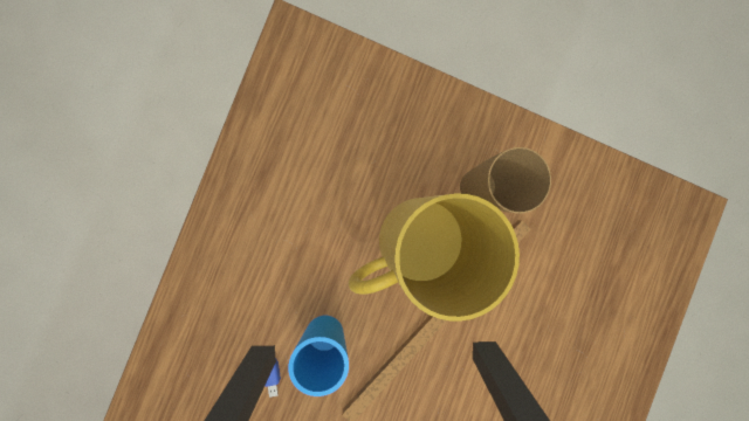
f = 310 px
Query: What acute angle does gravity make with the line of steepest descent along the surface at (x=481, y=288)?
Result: 0 degrees
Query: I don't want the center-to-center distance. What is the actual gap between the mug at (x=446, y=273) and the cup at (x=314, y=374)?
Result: 1.6 in
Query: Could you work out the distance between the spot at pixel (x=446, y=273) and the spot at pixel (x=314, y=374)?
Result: 6.1 in
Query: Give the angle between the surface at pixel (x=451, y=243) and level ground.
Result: 0 degrees
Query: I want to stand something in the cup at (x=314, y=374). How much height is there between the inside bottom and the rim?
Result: 2.4 in
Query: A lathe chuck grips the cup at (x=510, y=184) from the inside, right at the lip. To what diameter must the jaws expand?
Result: 1.9 in
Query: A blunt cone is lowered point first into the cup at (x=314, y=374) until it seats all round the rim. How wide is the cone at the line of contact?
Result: 1.6 in
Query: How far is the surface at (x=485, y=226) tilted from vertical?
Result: 0 degrees
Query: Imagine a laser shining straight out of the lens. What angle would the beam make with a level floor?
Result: 85 degrees
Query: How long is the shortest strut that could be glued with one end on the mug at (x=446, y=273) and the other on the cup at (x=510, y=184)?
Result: 0.4 in
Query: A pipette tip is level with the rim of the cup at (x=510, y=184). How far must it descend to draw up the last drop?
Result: 3.0 in
